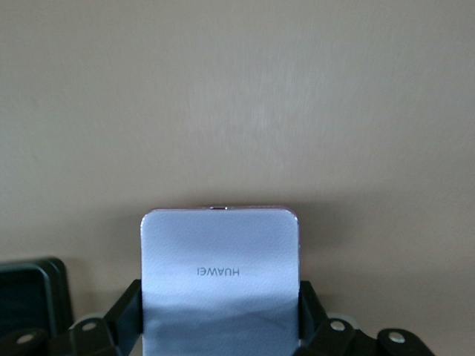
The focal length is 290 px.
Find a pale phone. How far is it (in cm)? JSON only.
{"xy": [220, 266], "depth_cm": 12.7}
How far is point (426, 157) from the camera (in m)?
0.154
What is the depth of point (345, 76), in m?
0.153
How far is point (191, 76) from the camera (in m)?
0.157
